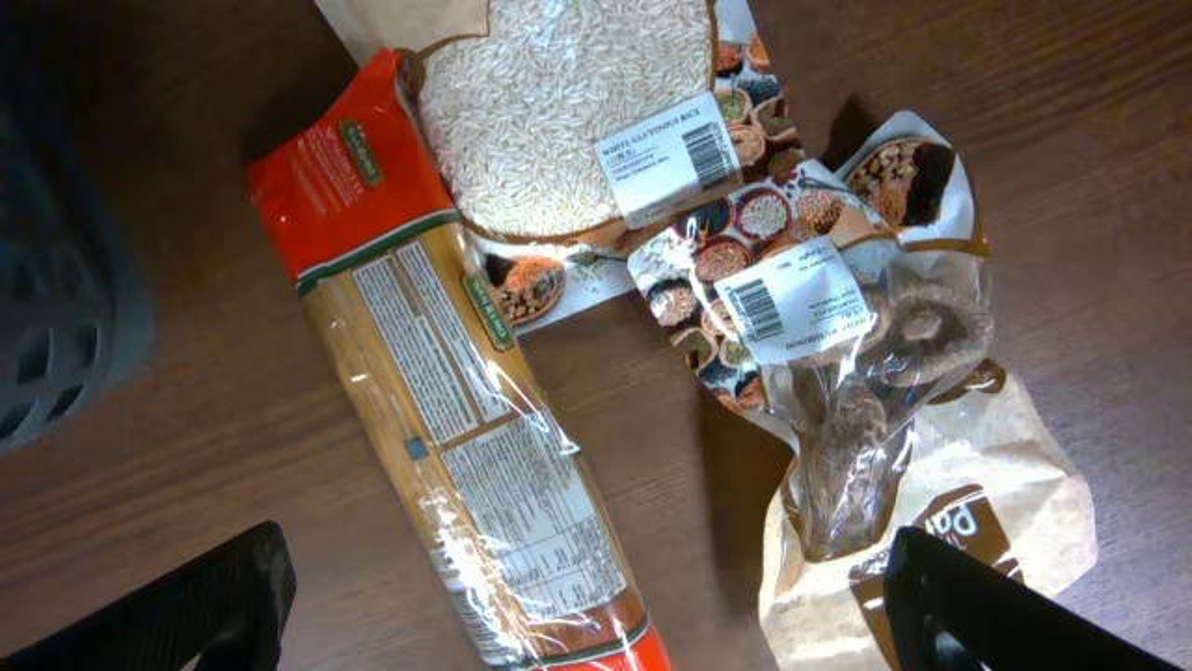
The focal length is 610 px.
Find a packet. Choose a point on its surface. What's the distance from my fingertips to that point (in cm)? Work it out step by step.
Where the fingertips would meet: pixel (589, 555), depth: about 9.5 cm
Packet: pixel (481, 459), depth: about 23.6 cm
Forward = object depth - fingertip depth = 23.6 - 9.5 = 14.1 cm
Right of the fingertips: about -4.2 cm
Down from the fingertips: about 1.4 cm
Total distance = sqrt(forward^2 + right^2 + down^2) = sqrt(14.1^2 + (-4.2)^2 + 1.4^2) = 14.8 cm
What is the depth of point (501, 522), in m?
0.238
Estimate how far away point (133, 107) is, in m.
0.270
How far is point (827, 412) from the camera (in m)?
0.231
